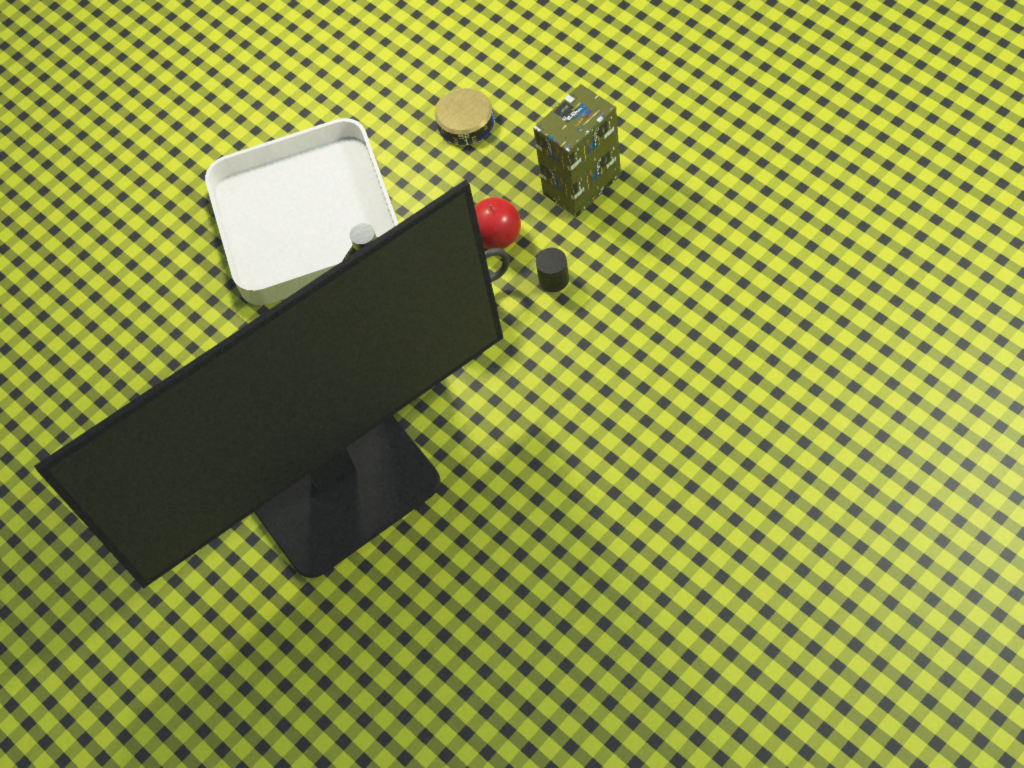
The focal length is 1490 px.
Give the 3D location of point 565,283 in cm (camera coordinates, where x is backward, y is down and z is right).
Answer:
(-204.3, -13.8, 7.3)

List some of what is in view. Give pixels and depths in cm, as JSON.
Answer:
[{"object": "monitor", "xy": [294, 410], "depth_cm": 172.5}, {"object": "tray", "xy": [296, 206], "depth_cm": 216.1}]

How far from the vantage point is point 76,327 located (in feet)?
6.905

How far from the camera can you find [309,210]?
2155mm

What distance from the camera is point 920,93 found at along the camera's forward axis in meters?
2.143

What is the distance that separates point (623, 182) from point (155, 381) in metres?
0.712

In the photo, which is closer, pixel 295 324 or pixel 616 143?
pixel 295 324

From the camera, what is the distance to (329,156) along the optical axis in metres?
2.198

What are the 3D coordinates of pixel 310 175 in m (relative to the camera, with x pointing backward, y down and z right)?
(-2.185, -0.306, -0.295)

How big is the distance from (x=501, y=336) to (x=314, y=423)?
11.03 inches

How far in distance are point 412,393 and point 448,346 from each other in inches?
3.12

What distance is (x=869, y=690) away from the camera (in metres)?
1.743

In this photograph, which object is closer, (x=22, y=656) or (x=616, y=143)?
(x=22, y=656)

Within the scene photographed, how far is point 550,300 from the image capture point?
204.3 centimetres

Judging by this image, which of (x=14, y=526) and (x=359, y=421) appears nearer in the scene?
(x=359, y=421)

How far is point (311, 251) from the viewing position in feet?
6.957

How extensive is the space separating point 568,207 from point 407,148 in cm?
27.1

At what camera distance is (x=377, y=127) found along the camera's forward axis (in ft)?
7.278
